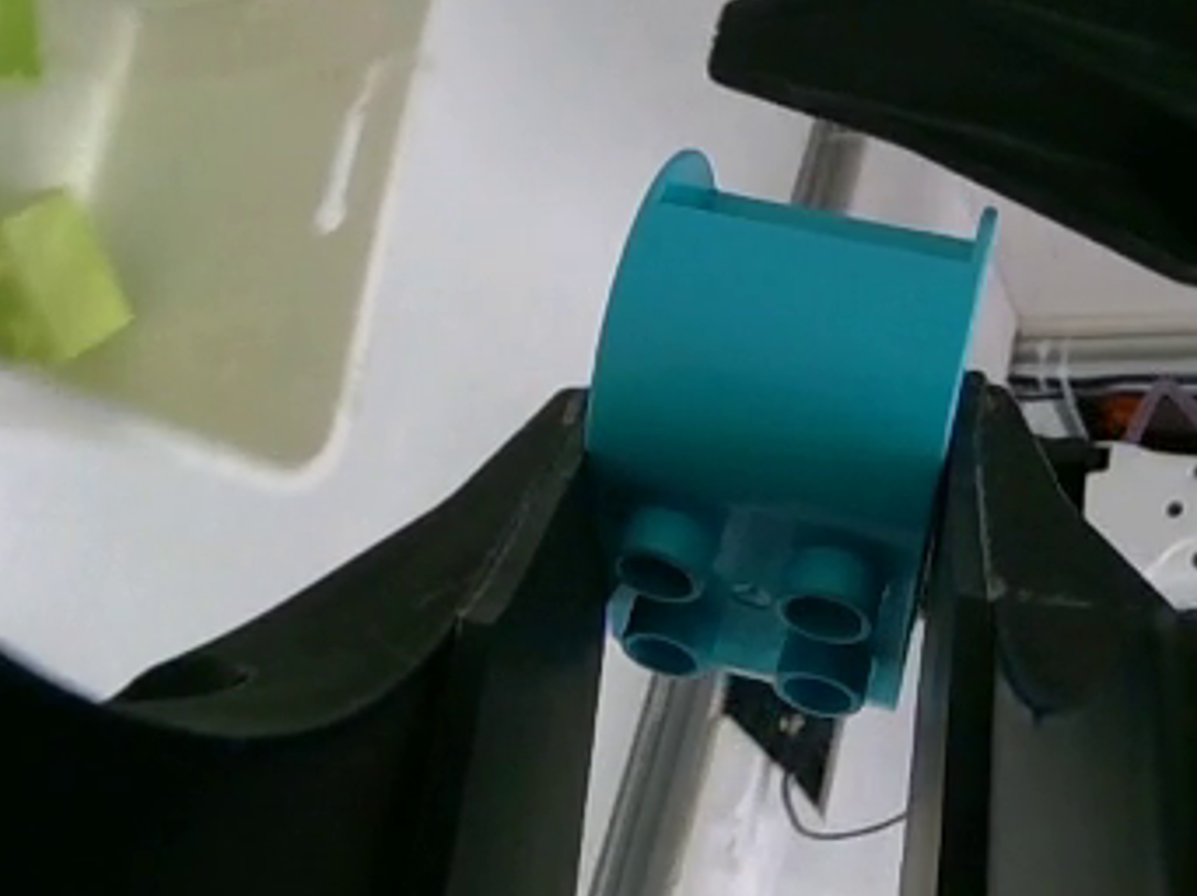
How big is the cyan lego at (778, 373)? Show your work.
Actual size: about 4.5 cm
Endpoints: (717, 670), (812, 211)
Size in the image = sqrt((812 - 717)^2 + (670 - 211)^2) = 469 px
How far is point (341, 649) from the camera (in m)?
0.079
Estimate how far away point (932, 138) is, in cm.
19.2
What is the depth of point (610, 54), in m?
0.530
